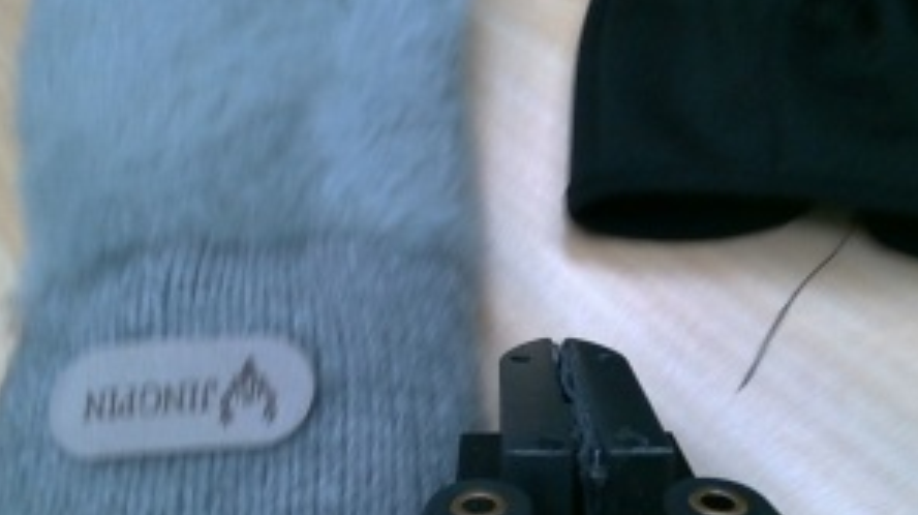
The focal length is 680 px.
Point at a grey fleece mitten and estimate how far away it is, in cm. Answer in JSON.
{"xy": [249, 302], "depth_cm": 13.5}
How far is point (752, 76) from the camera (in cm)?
14.2
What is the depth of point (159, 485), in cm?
11.9
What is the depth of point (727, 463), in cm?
12.5
